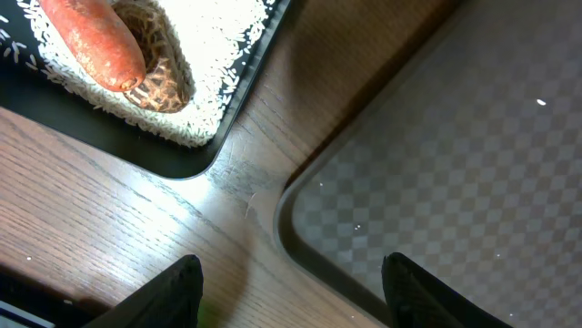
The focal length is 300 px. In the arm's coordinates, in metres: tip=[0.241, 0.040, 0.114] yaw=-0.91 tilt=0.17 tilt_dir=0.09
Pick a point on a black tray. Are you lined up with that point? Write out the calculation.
Black tray: pixel (33, 97)
Spot straight below the gripper: (275, 157)
Error right in the image ~ -0.141 m
Error up in the image ~ 0.045 m
Image right, in the arm's axes = (cos(yaw), sin(yaw)) = (cos(-0.91), sin(-0.91)) = (0.614, -0.790)
Image up, in the arm's axes = (-sin(yaw), cos(yaw)) = (0.790, 0.614)
Move = error right * image right + error up * image up = -0.141 * (0.614, -0.790) + 0.045 * (0.790, 0.614) = (-0.051, 0.139) m
New position = tip + move = (0.241, 0.040) + (-0.051, 0.139) = (0.190, 0.179) m
Length of the move = sqrt((-0.051)**2 + 0.139**2) = 0.148 m
Lined up (within 0.02 m)? 0.148 >= 0.02, so no
